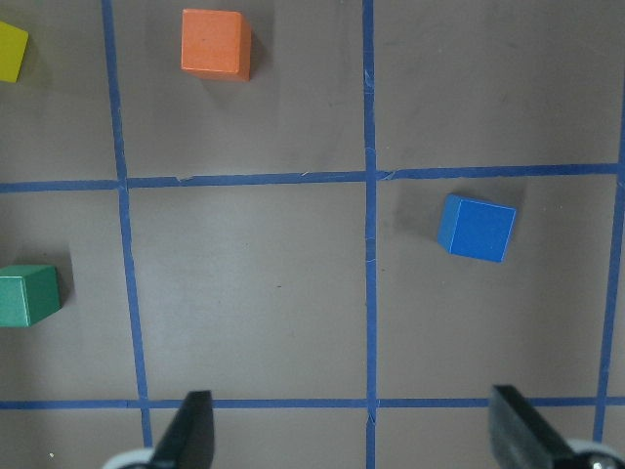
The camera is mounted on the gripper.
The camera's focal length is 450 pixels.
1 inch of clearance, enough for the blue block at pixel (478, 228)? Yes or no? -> No
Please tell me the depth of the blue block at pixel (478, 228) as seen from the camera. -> Depth: 39.3 centimetres.
